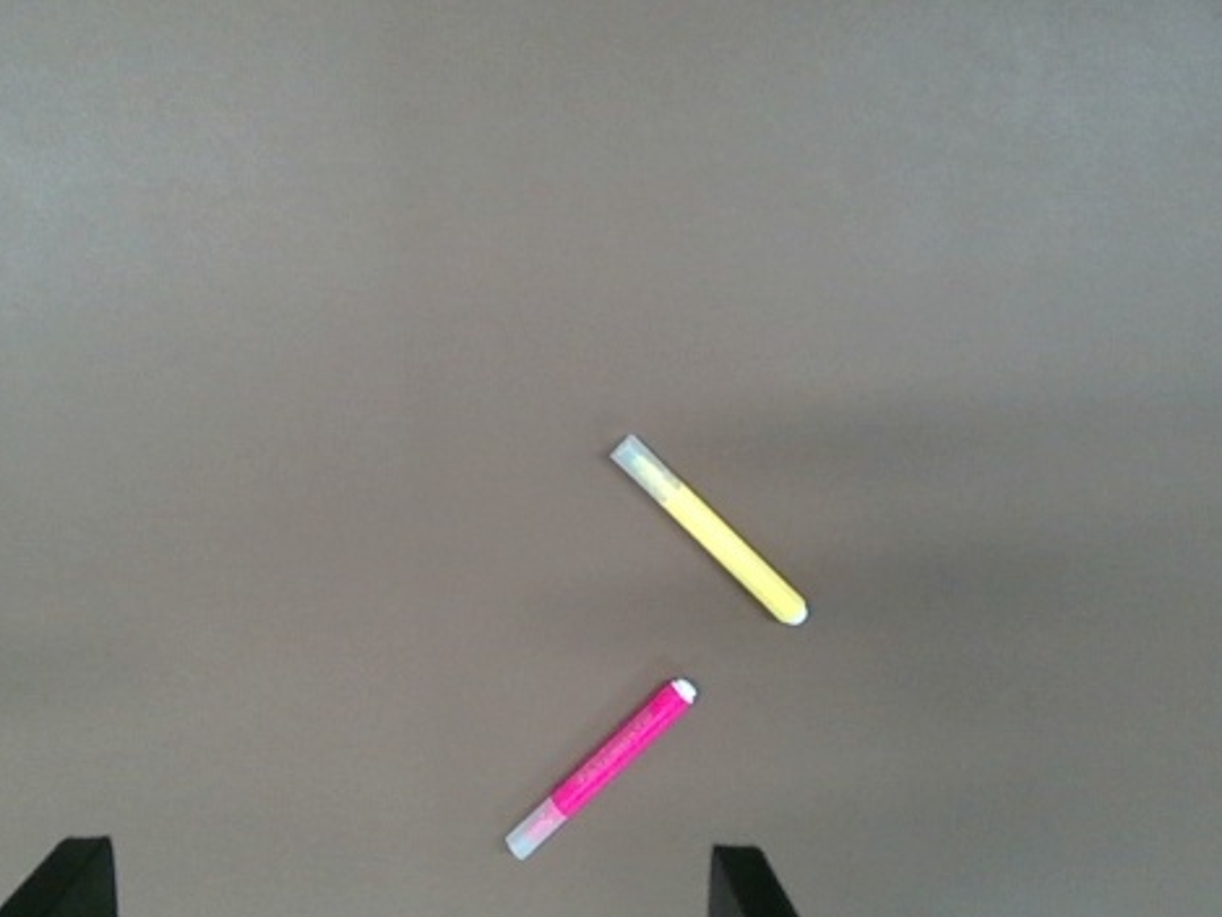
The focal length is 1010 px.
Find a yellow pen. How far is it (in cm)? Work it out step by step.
Position in the image: (634, 459)
Edges: (620, 444), (804, 622)
Apparent span = √((804 - 620)² + (622 - 444)²) = 256 px
True span ≈ 13.5 cm
Depth = focal length · true span / apparent span = 1010 · 13.5 / 256 = 53.3 cm
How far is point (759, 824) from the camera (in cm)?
55.8
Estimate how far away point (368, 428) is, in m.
0.498
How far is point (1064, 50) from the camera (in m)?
0.461
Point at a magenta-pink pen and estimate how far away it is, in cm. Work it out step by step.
Position in the image: (676, 694)
Edges: (512, 849), (691, 683)
Apparent span = √((691 - 512)² + (849 - 683)²) = 244 px
True span ≈ 13.5 cm
Depth = focal length · true span / apparent span = 1010 · 13.5 / 244 = 55.9 cm
